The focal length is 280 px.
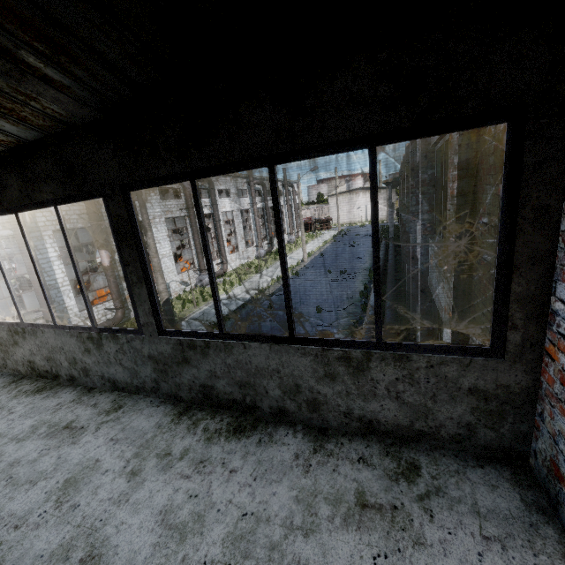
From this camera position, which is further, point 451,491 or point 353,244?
point 353,244

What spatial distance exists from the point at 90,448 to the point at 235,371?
152cm

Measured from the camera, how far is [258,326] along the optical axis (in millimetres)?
16812

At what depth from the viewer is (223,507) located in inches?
77.9

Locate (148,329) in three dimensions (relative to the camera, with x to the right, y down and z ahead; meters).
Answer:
(-1.42, 0.50, 3.01)

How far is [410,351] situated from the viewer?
211 cm

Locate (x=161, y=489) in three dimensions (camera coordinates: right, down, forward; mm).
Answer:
(-931, 1587, 2166)

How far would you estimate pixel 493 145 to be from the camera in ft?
8.61

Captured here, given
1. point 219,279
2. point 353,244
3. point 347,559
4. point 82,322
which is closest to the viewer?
point 347,559

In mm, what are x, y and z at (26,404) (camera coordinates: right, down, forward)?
(-3156, 1510, 3488)

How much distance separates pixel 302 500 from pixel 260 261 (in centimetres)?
3313

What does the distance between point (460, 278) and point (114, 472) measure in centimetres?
408

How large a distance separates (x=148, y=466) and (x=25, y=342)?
3037 millimetres

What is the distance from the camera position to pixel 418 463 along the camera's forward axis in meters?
2.12

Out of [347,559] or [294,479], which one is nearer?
[347,559]

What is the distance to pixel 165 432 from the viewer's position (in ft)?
9.02

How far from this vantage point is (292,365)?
2496mm

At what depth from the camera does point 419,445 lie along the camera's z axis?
2266 mm

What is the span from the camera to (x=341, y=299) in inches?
768

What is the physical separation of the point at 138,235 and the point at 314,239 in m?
50.7

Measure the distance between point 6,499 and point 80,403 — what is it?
1.18 metres

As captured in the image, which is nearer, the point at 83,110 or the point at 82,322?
the point at 83,110

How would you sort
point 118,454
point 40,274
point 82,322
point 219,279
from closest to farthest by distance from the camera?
point 118,454 < point 40,274 < point 82,322 < point 219,279
